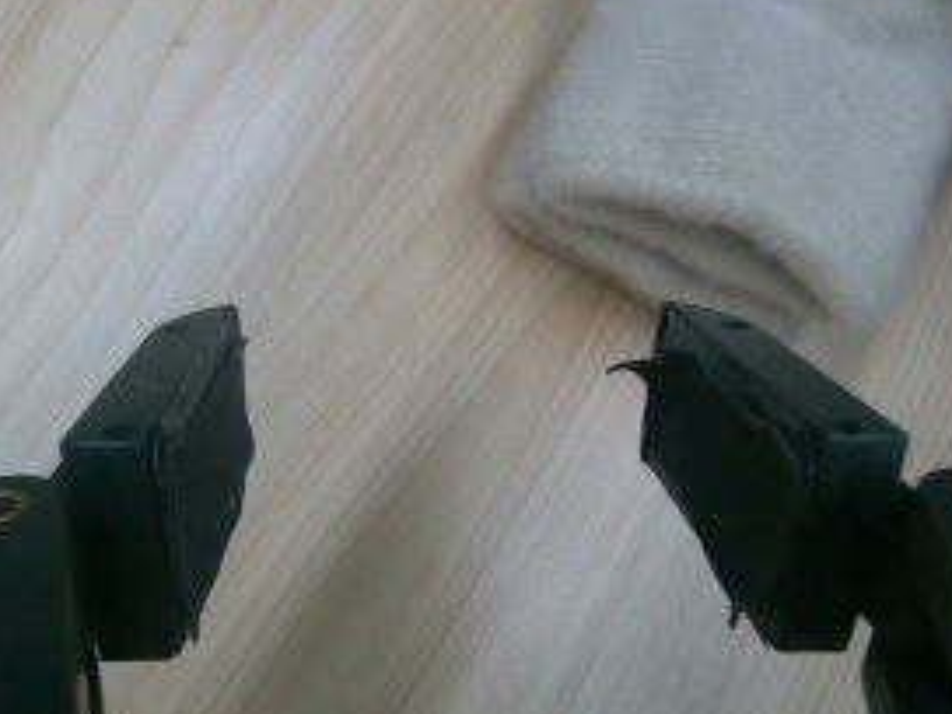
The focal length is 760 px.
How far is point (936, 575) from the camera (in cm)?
6.4
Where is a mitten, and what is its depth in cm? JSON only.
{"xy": [778, 148], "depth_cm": 13.9}
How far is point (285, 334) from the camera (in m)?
0.161
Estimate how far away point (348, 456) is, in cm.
15.4
